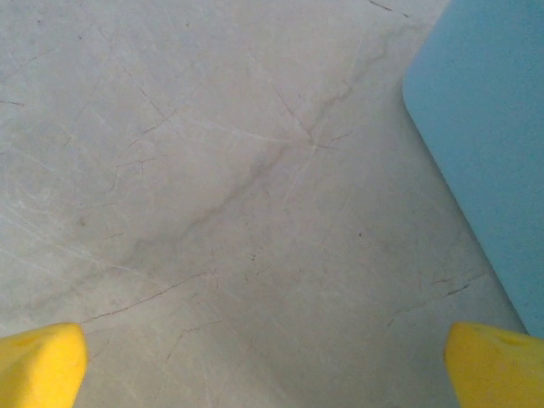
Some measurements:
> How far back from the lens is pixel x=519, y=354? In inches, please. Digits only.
2.9
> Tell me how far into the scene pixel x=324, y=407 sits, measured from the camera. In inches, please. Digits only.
4.3
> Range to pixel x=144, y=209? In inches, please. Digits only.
4.7
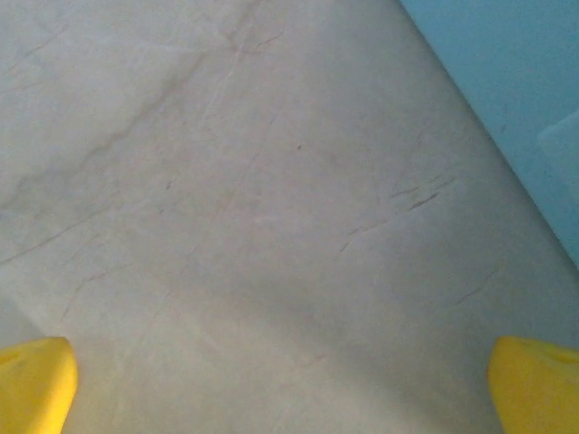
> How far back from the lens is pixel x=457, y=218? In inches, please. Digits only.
4.5
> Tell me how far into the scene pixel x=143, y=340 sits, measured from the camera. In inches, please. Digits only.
3.9
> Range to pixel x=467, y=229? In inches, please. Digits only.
4.5
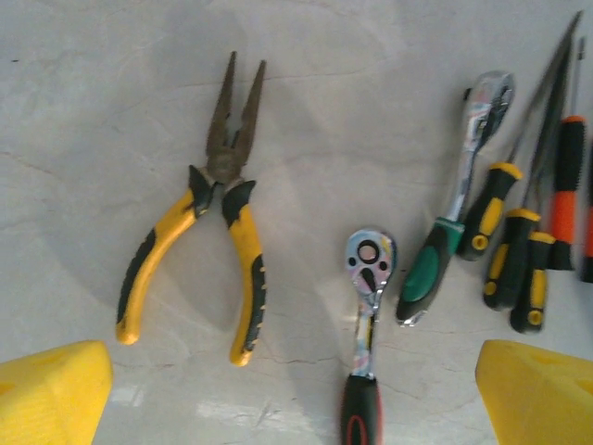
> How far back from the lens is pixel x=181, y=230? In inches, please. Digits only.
7.3
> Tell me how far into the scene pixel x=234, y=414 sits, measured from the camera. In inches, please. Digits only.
8.0
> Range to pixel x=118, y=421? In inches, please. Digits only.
7.6
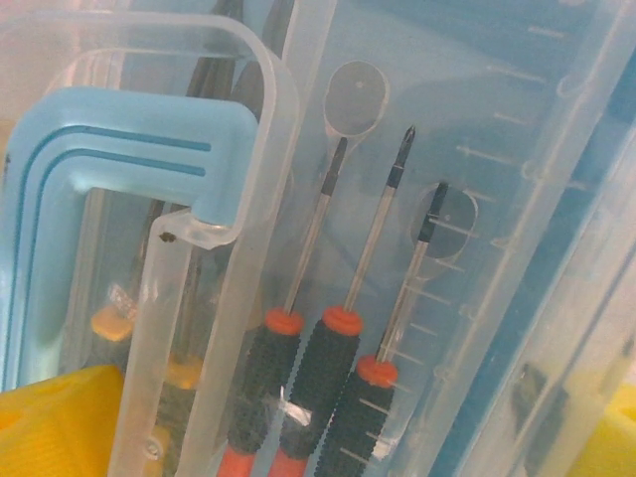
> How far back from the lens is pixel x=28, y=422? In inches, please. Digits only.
2.6
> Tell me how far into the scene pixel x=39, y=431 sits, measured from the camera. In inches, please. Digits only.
2.6
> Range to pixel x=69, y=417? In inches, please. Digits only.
2.9
